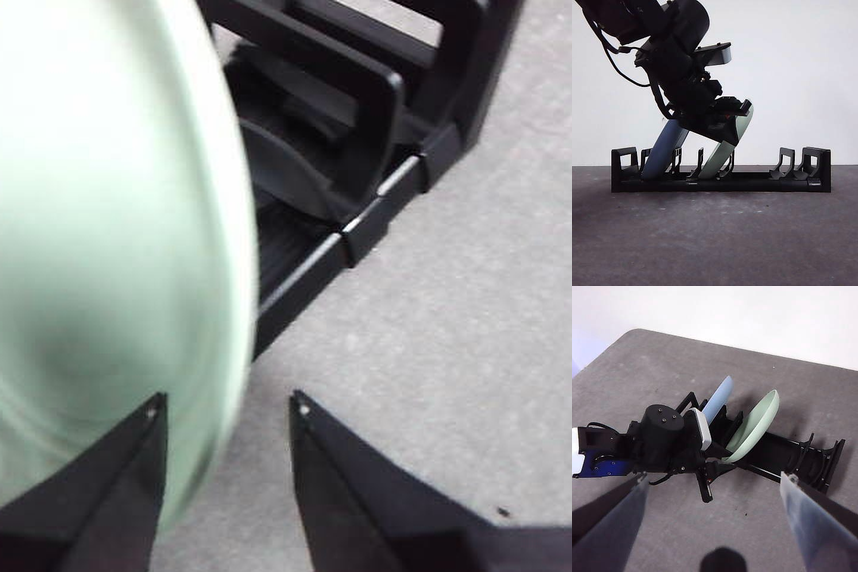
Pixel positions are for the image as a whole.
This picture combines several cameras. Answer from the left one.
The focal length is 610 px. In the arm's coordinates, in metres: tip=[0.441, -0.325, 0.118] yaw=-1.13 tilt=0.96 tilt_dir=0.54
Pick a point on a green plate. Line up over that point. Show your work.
Green plate: at (17, 194)
Going straight down, the gripper lands at: (228, 413)
Error right in the picture ≈ -0.062 m
Error up in the picture ≈ 0.072 m
Picture right, in the arm's axes = (cos(yaw), sin(yaw)) = (cos(-1.13), sin(-1.13)) = (0.427, -0.904)
Picture up, in the arm's axes = (-sin(yaw), cos(yaw)) = (0.904, 0.427)
Move = error right * picture right + error up * picture up = -0.062 * (0.427, -0.904) + 0.072 * (0.904, 0.427) = (0.039, 0.087) m
Target = tip + move = (0.441, -0.325) + (0.039, 0.087) = (0.480, -0.238) m
Distance to move = sqrt(0.039^2 + 0.087^2) = 0.095 m
Lined up to begin with (within 0.02 m)? 0.095 >= 0.02, so no
